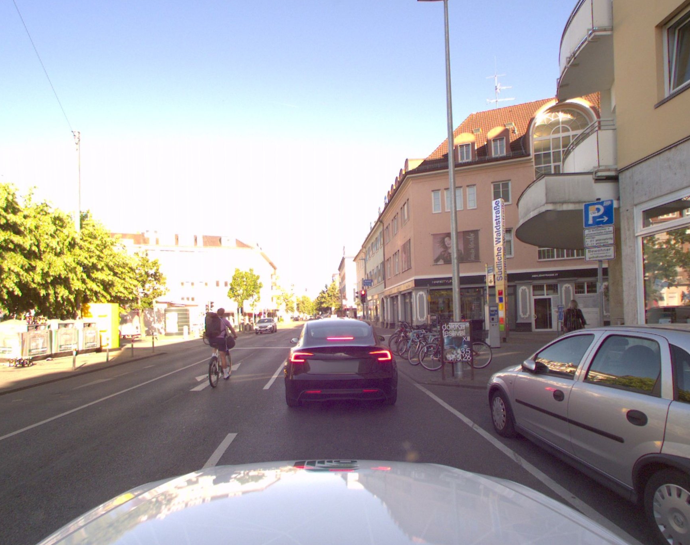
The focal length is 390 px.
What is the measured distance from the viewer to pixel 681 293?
848 cm

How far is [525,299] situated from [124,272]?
24298 mm

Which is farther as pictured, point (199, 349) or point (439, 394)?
point (199, 349)

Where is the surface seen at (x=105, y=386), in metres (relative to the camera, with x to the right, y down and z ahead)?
(-5.90, 2.76, 8.95)

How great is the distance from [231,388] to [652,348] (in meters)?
7.18

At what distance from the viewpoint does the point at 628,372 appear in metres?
3.13

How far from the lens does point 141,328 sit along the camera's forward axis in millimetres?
32488

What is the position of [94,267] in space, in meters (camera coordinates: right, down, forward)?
(-12.76, -0.21, 19.06)

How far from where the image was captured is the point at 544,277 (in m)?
25.4

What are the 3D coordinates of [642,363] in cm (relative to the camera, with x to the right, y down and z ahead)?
(211, 65, 287)

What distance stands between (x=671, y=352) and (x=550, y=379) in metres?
1.20

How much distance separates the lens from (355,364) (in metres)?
5.74

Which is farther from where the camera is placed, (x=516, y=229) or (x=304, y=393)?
(x=516, y=229)

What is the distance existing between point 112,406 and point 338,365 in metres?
4.22

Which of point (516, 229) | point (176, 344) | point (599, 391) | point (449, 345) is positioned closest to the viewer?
point (599, 391)

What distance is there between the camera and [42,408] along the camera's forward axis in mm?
6580

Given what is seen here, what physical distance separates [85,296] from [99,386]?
1337 centimetres

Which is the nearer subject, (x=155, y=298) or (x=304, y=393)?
(x=304, y=393)

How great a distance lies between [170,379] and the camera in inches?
373

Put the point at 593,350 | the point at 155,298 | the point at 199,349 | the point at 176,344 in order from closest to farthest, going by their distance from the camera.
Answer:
1. the point at 593,350
2. the point at 199,349
3. the point at 176,344
4. the point at 155,298

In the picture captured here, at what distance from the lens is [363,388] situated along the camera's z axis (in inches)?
222

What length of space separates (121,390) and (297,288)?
56.2 meters

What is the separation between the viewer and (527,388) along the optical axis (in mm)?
4097
